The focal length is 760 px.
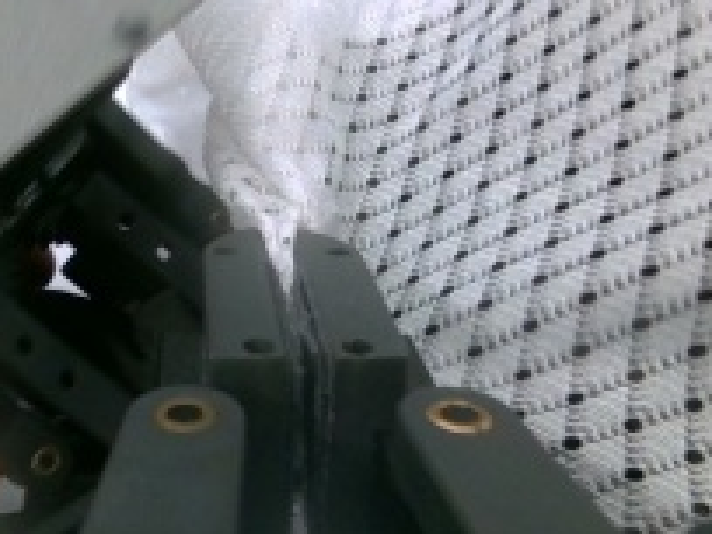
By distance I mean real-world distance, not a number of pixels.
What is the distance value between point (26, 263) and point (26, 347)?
1.9 centimetres

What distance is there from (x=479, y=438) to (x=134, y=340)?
0.367ft

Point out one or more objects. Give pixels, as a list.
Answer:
- white mesh laundry bag [605,158]

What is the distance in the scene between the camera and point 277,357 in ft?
0.250

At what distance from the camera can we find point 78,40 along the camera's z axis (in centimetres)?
8.9

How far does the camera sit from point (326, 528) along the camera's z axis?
0.266 feet

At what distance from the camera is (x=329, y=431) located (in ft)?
0.255

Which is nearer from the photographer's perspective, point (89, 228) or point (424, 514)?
point (424, 514)

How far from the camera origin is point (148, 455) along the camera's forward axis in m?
0.061

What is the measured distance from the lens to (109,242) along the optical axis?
15.1 centimetres

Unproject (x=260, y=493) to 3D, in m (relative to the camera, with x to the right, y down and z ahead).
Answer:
(-0.010, 0.023, 0.078)

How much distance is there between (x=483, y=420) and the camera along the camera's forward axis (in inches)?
2.80

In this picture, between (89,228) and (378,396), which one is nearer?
(378,396)

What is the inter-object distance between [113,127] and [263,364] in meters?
0.091

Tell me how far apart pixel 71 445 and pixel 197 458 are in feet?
0.281

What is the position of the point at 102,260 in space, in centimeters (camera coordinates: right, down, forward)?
(-5.4, -0.1, 15.5)

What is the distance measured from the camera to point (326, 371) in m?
0.078

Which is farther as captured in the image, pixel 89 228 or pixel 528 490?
pixel 89 228
